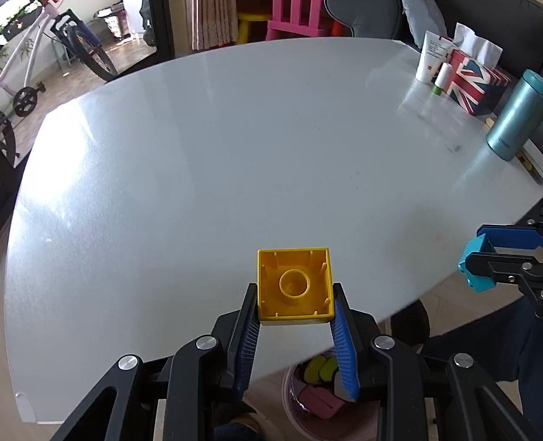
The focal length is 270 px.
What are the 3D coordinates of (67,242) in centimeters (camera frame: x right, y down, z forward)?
(-22.7, 2.1, 22.7)

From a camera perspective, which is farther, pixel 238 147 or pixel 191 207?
pixel 238 147

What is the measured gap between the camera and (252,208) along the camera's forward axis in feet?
0.815

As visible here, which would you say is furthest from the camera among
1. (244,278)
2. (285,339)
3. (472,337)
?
(472,337)

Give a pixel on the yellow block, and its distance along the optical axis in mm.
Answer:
(294, 286), 112 mm

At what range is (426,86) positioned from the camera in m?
0.406

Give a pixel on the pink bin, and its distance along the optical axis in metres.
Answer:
[330,432], 0.367 metres

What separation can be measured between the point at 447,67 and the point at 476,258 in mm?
400

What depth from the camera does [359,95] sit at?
36.1 cm

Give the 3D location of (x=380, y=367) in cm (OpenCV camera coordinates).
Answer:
(3.3, 4.5, 6.7)

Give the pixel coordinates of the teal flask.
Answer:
(519,115)

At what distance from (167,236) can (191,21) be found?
136.6cm

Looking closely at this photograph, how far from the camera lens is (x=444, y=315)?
59.9 centimetres

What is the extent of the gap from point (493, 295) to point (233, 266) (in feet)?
2.891

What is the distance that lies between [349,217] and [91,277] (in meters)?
0.258

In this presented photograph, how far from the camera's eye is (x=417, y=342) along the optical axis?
1.625ft

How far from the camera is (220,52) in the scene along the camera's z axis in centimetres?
44.0

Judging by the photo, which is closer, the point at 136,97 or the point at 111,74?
the point at 136,97

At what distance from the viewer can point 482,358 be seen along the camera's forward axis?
26.9cm

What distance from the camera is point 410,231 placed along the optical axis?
23.7 cm
